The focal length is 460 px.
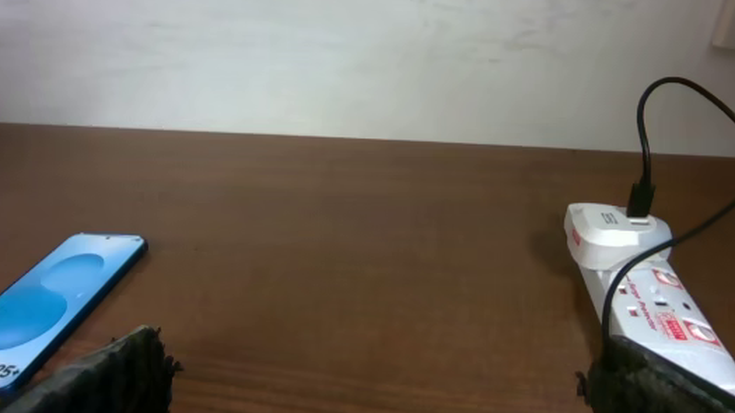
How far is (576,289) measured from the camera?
365 millimetres

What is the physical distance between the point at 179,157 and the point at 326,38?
24.2cm

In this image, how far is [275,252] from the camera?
411mm

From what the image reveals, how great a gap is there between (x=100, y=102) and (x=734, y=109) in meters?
0.862

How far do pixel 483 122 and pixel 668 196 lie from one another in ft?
0.771

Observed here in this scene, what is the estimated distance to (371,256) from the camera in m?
0.405

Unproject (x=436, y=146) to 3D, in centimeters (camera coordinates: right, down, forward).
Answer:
(9.4, -8.2, 61.4)

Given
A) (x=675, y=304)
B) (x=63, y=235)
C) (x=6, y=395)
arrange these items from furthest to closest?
1. (x=63, y=235)
2. (x=675, y=304)
3. (x=6, y=395)

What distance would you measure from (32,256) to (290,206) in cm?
23.0

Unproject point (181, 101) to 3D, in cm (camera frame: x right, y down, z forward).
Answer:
(-26.1, -14.8, 64.2)

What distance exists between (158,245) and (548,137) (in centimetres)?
48.9

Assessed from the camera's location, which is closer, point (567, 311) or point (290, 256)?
point (567, 311)

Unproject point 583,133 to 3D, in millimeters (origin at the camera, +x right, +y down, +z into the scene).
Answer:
(290, -98, 594)

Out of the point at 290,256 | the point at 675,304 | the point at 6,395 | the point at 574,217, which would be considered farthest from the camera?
the point at 290,256

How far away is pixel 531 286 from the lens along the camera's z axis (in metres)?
0.368

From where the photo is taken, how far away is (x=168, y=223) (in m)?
0.454

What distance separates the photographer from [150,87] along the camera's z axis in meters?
0.637

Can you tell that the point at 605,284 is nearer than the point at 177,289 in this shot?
Yes

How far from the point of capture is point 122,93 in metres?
0.646

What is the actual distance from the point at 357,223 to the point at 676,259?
293 mm

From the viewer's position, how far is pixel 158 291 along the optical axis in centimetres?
36.9

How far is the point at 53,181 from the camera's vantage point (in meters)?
0.532
